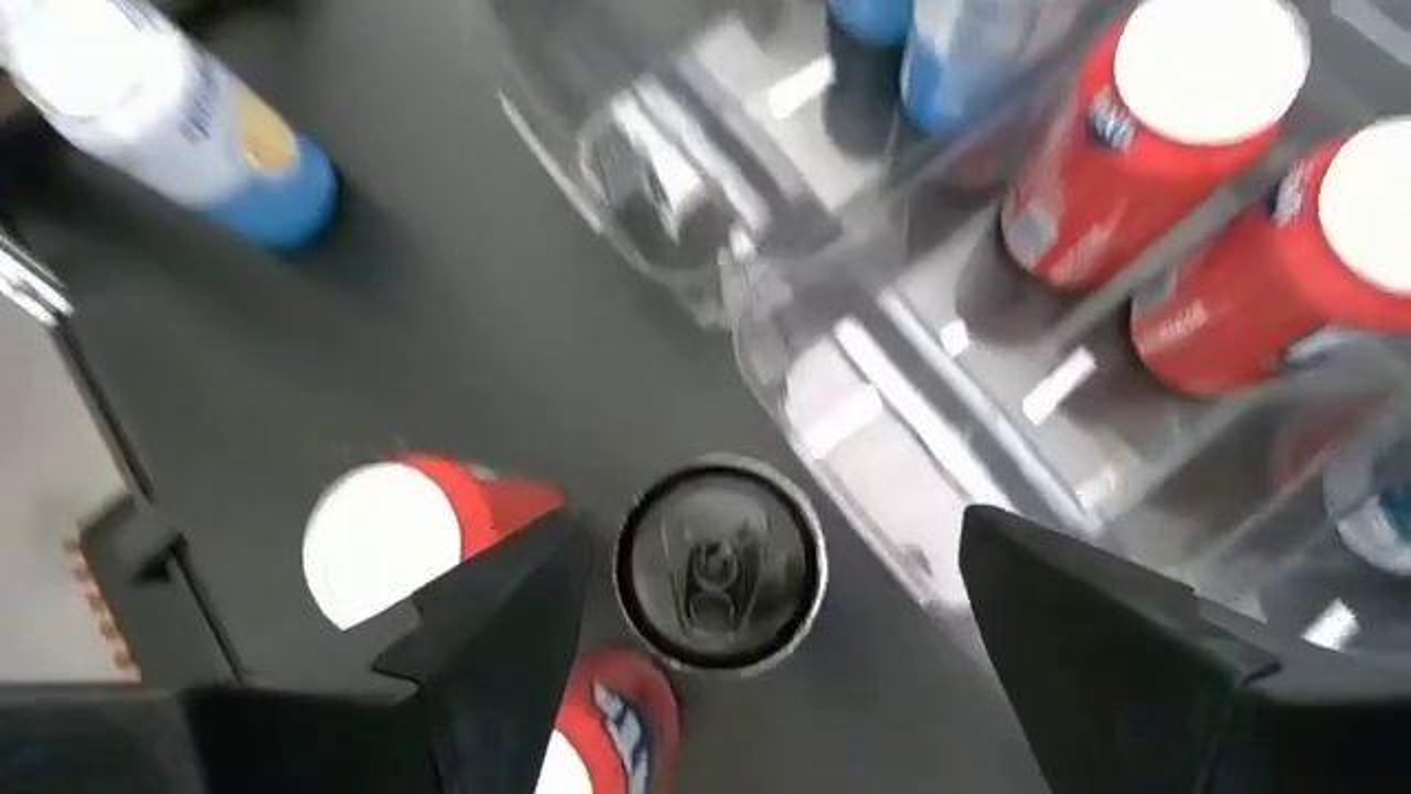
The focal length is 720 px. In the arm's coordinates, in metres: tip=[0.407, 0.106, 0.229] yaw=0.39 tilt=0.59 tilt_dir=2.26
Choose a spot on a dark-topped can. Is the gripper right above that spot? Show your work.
Dark-topped can: at (717, 561)
Spot straight below the gripper: (806, 533)
Gap right in the picture ≈ -0.024 m
Gap up in the picture ≈ -0.008 m
Picture right, in the arm's axes = (cos(yaw), sin(yaw)) = (cos(0.39), sin(0.39)) = (0.925, 0.380)
Picture up, in the arm's axes = (-sin(yaw), cos(yaw)) = (-0.380, 0.925)
Move = gap right · picture right + gap up · picture up = -0.024 · (0.925, 0.380) + (-0.008) · (-0.380, 0.925) = (-0.019, -0.017) m
Target = tip + move = (0.407, 0.106) + (-0.019, -0.017) = (0.388, 0.089) m
Length of the move = √((-0.019)² + (-0.017)²) = 0.025 m
Lined up (within 0.02 m)? 0.025 ≥ 0.02, so no
